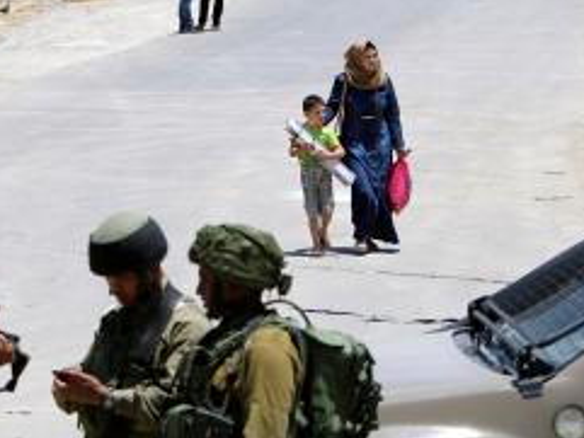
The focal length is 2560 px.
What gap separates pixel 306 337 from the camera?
681 cm

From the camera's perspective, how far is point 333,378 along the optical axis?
676 centimetres

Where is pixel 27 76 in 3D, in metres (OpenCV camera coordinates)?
(-3.10, -1.68, 30.17)

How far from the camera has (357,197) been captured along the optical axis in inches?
706

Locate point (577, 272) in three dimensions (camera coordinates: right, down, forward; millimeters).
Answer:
(865, 161, 7719)

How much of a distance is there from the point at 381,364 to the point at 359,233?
10.5 m

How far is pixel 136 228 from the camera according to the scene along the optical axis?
7112 mm

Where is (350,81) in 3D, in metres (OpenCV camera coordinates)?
(0.40, -0.96, 17.74)

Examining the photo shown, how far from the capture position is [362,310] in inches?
619

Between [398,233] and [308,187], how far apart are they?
1470 mm

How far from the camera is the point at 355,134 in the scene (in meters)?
17.8

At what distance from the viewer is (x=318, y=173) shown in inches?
702

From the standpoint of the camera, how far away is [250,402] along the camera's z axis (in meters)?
6.67

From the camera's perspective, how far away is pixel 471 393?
23.4 ft

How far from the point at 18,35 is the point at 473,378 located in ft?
93.2
